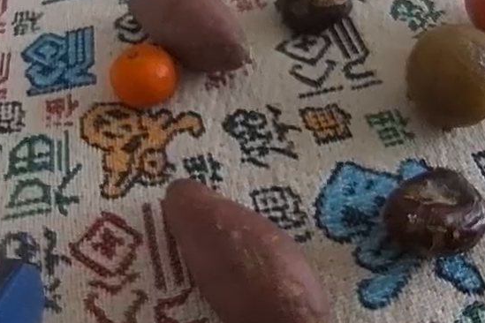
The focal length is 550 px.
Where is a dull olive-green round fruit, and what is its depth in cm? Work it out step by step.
Location: (454, 75)
Edge pixels: (452, 23), (459, 128)
Size in pixels = sqrt((459 - 452)^2 + (128 - 23)^2) = 105 px
Real size ≈ 4.9 cm
Distance = focal length * real size / size in pixels = 550 * 4.9 / 105 = 25.7 cm
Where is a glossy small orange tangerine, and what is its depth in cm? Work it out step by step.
Location: (142, 75)
Edge pixels: (109, 76), (178, 76)
Size in pixels = 178 - 109 = 69 px
Real size ≈ 3.4 cm
Distance = focal length * real size / size in pixels = 550 * 3.4 / 69 = 27.1 cm
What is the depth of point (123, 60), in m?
0.262
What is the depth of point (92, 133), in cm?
26.2
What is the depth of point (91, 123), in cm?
26.5
